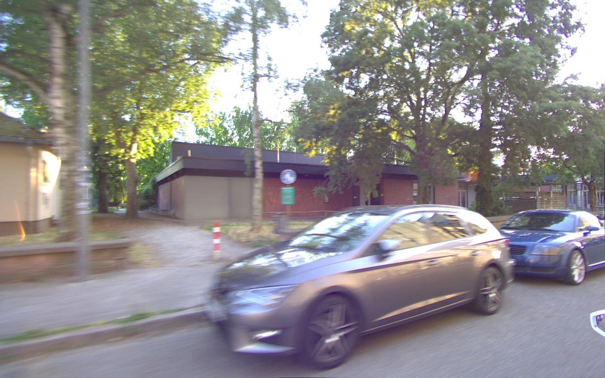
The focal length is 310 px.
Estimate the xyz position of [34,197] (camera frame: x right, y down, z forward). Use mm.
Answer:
(-9698, 199, 11124)

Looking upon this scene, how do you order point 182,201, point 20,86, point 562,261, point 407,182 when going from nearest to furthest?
point 562,261 → point 20,86 → point 182,201 → point 407,182

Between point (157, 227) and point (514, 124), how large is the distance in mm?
14632

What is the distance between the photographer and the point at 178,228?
1307 cm

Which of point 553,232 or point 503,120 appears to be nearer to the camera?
point 553,232

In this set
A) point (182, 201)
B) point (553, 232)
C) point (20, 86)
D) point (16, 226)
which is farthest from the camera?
point (182, 201)

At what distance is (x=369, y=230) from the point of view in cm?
329

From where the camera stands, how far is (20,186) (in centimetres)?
1095

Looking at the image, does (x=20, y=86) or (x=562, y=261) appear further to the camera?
(x=20, y=86)

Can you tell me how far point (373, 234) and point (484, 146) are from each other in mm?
12766

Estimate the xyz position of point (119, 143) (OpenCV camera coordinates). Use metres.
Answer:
(-10.85, -2.70, 18.22)

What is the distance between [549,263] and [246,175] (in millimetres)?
18449

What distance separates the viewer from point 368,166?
16.7 metres

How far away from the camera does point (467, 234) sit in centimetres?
421

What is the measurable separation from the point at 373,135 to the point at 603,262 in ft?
28.9

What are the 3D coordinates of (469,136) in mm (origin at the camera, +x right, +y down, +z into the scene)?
(6912, -2196, 13024)

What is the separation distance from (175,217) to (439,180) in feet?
48.1

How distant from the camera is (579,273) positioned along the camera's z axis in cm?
579

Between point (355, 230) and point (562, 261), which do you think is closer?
point (355, 230)

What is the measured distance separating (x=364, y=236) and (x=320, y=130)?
16828mm

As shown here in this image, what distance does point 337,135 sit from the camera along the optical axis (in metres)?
15.8

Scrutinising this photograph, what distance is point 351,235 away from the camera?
4914 millimetres

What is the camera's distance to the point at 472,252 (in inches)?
161
